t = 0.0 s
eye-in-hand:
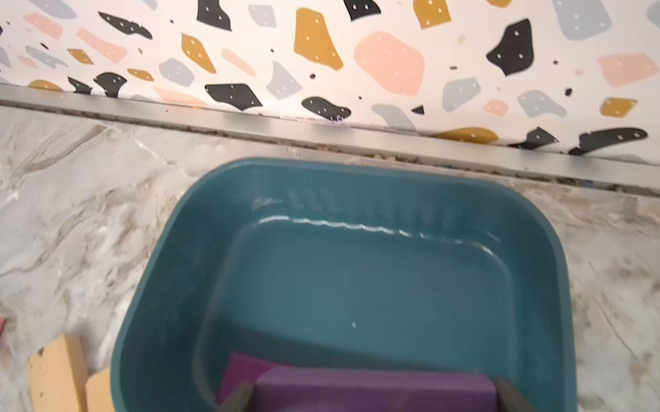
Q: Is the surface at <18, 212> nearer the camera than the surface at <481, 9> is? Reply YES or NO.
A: NO
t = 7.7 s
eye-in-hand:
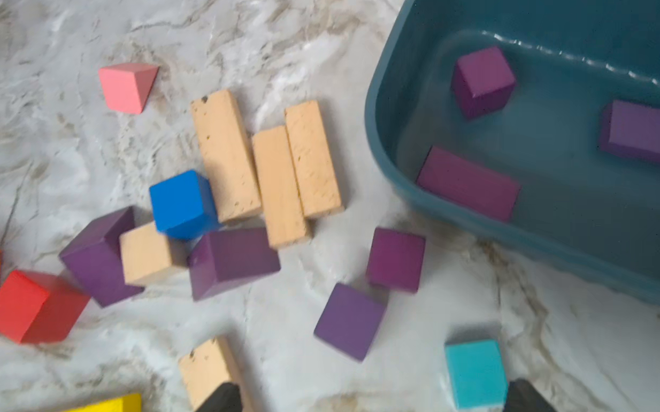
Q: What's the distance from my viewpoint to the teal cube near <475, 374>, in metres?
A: 0.187 m
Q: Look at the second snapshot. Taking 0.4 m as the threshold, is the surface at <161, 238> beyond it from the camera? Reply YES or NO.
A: NO
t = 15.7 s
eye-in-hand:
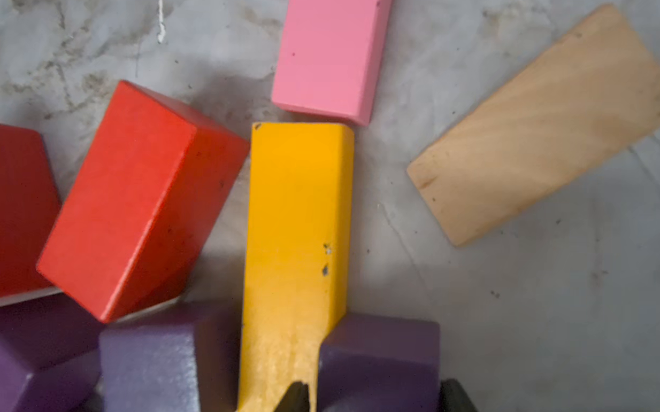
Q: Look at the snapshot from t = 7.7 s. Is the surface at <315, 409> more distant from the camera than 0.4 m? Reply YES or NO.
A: NO
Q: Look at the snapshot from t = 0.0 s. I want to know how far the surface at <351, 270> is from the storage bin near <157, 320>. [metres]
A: 0.129 m
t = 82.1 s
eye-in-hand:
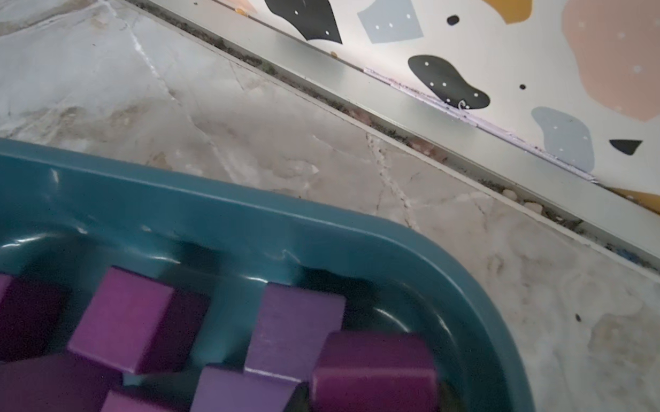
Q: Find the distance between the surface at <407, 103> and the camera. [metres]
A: 0.212 m
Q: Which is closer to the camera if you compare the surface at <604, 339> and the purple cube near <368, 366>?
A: the purple cube near <368, 366>
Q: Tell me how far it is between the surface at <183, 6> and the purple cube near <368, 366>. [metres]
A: 0.266 m
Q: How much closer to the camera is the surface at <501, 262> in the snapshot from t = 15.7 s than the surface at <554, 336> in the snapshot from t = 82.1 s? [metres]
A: 0.037 m
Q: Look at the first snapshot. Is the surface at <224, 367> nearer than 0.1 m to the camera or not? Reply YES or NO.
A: NO
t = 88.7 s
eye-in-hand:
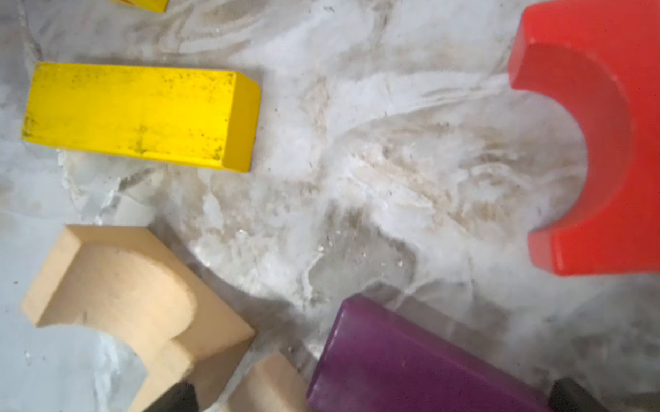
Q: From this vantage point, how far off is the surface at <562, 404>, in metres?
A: 0.084 m
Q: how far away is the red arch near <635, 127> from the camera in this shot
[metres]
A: 0.066 m
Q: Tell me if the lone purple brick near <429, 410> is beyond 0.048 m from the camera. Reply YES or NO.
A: YES
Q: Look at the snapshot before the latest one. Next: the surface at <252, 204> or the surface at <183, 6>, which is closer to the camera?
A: the surface at <252, 204>
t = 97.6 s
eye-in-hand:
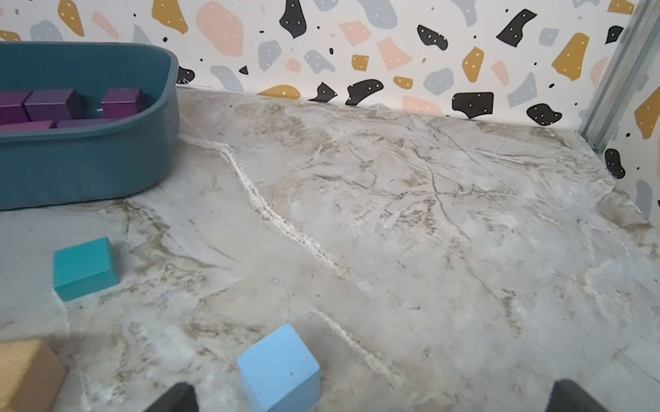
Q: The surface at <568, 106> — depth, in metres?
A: 0.443 m
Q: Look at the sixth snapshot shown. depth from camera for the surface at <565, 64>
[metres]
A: 0.416 m
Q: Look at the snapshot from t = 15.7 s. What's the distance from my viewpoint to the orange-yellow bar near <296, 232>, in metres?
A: 0.108 m
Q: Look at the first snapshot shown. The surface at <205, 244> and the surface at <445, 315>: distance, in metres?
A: 0.178 m
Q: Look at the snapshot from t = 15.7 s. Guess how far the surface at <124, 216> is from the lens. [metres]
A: 0.109 m
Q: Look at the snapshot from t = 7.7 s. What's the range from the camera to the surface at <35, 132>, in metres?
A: 0.302 m
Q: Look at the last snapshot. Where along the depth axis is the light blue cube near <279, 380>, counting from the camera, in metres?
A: 0.171 m
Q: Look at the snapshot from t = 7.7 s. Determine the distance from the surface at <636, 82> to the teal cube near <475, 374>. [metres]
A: 0.211 m
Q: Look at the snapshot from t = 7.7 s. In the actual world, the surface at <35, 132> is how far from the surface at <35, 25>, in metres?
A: 0.098 m
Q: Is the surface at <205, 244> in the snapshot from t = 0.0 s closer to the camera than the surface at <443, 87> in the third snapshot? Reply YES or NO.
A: NO
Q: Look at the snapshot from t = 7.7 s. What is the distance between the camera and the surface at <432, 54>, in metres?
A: 0.246 m
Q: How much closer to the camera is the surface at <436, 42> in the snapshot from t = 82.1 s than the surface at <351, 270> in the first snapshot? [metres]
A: 0.096 m
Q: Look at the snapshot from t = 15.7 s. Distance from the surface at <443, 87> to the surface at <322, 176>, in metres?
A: 0.047 m
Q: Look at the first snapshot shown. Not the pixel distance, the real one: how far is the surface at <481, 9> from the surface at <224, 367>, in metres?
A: 0.280 m
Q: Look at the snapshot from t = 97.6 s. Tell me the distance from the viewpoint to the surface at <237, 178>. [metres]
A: 0.329 m
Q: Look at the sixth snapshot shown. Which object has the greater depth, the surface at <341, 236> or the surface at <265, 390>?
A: the surface at <341, 236>
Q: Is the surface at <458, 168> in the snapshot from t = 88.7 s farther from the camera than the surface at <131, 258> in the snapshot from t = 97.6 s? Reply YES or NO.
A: NO
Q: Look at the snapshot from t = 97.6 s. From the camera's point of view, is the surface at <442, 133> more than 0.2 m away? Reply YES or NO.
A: YES
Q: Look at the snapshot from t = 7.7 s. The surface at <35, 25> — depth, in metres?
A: 0.333 m
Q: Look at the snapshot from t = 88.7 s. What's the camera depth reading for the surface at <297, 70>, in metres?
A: 0.128 m
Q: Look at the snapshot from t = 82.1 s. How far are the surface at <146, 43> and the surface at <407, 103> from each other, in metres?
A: 0.162 m
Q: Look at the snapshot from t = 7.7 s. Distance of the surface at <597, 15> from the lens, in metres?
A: 0.203 m
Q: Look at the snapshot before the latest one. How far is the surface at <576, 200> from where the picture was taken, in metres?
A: 0.093 m
